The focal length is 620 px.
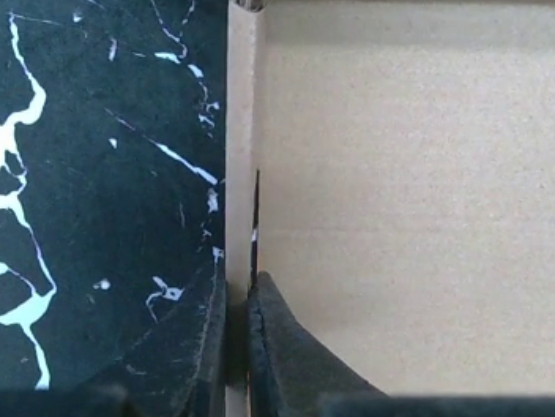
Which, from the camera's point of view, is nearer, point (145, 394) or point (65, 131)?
point (145, 394)

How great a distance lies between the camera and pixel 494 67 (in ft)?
0.46

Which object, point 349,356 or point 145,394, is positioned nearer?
point 145,394

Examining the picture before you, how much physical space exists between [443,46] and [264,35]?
0.131 ft

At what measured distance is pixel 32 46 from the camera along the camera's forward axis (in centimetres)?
14.0

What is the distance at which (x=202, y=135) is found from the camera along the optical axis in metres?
0.15

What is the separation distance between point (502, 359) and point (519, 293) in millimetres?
20

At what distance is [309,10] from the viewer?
5.32 inches

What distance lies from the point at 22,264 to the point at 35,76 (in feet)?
0.17

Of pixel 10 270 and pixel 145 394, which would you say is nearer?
pixel 145 394

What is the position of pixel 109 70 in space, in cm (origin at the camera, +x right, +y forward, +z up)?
(-3.9, 14.2, 3.2)

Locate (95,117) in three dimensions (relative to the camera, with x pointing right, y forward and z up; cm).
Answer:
(-4.4, 14.6, 2.2)

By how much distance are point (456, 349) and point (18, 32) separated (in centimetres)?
13.5

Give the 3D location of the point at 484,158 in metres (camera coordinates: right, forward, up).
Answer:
(0.048, 0.147, 0.012)

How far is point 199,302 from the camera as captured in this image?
11.7 cm

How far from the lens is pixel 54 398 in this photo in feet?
0.11

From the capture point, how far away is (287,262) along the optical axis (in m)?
0.16

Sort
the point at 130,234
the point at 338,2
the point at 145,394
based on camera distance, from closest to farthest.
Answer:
the point at 145,394 < the point at 338,2 < the point at 130,234

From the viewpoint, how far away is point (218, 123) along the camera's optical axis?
14.7cm

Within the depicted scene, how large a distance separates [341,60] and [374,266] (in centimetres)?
5.2

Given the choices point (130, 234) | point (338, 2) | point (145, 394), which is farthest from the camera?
point (130, 234)

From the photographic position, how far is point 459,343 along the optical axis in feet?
0.54
